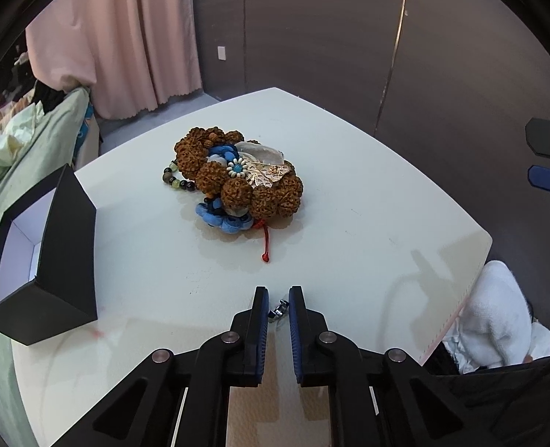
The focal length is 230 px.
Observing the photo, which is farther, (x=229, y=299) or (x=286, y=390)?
(x=229, y=299)

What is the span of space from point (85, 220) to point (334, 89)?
720 mm

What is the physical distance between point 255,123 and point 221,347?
241 mm

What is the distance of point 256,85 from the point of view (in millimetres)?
936

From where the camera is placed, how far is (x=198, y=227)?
15.6 cm

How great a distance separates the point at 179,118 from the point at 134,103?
142.6cm

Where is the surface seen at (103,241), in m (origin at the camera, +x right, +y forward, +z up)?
(-0.141, 0.147, -0.013)

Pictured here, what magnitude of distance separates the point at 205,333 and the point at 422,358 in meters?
0.12

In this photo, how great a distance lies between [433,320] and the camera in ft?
0.35

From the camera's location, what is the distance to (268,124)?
0.799 feet

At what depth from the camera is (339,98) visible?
24.32 inches

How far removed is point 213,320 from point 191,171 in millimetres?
87

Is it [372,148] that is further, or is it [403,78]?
[403,78]

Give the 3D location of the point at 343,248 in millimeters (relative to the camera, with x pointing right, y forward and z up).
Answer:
(45, 144, -16)

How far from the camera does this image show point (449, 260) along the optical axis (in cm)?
13.2

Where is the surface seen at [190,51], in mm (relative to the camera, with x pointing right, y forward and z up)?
(-577, 1137, 1189)

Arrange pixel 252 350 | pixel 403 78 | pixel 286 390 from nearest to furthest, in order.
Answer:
1. pixel 252 350
2. pixel 286 390
3. pixel 403 78

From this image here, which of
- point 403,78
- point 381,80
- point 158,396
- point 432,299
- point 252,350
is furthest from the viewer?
point 381,80

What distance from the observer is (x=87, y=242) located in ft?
0.44

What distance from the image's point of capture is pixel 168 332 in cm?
10.9

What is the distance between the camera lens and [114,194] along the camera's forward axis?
0.593 feet

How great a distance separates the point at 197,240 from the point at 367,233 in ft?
0.39

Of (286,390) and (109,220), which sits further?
(109,220)
